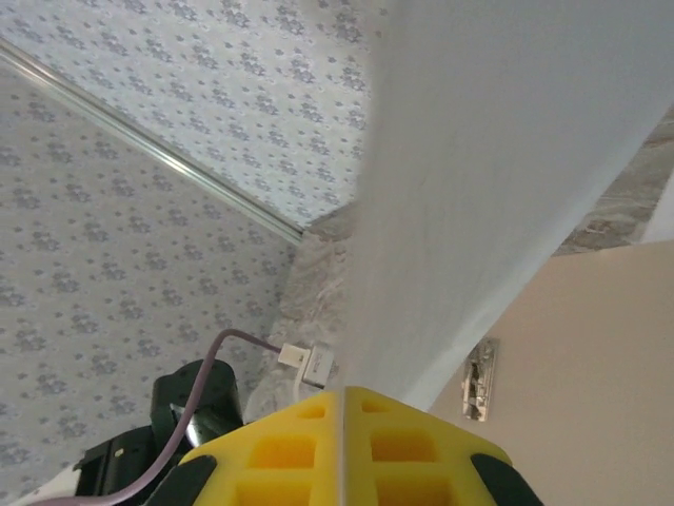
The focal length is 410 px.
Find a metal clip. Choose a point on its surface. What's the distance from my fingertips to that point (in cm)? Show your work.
Where the fingertips would meet: pixel (343, 409), depth ≈ 9.3 cm
Metal clip: pixel (478, 373), depth ≈ 49.8 cm
Ahead = object depth - fingertip depth = 49.8 - 9.3 = 40.5 cm
Right of the fingertips ≈ 16.9 cm
Down from the fingertips ≈ 11.1 cm
Total distance = √(ahead² + right² + down²) = √(40.5² + 16.9² + 11.1²) = 45.3 cm
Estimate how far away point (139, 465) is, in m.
0.351
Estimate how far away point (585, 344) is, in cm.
42.3
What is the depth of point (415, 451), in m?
0.072
